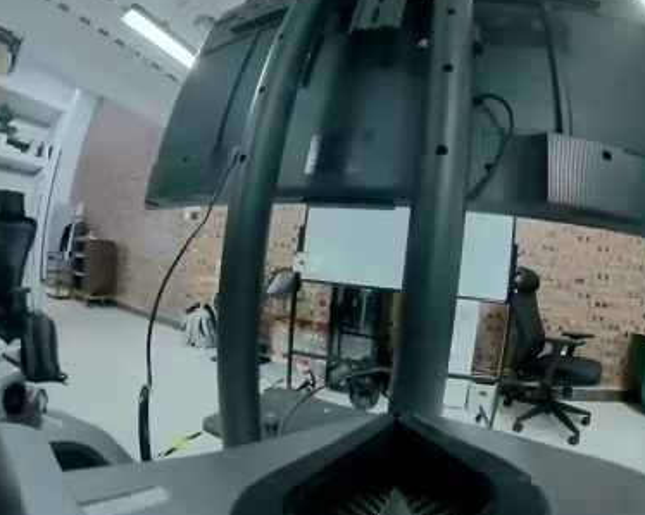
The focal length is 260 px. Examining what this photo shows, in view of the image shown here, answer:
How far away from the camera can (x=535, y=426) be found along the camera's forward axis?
103.0 cm

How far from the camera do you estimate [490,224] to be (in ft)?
3.706

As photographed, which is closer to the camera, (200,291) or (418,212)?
(418,212)

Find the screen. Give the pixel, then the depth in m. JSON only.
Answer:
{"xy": [582, 93], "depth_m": 0.227}

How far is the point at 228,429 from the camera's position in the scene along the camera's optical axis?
271 millimetres

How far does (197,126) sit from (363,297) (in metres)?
1.582

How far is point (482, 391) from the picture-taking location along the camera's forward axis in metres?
1.317

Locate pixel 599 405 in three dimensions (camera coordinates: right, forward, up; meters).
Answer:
(2.105, 1.064, -1.150)

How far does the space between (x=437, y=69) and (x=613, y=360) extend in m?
2.580

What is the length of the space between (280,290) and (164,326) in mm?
2207

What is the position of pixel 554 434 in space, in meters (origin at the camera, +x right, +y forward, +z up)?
(1.318, 0.904, -1.058)

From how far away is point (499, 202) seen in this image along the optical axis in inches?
10.60

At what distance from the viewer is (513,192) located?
0.838 feet

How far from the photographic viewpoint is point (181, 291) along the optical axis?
312.5 cm

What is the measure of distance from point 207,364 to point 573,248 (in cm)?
319.0

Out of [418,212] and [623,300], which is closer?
[418,212]

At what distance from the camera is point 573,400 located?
1224mm

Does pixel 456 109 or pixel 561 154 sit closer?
pixel 456 109
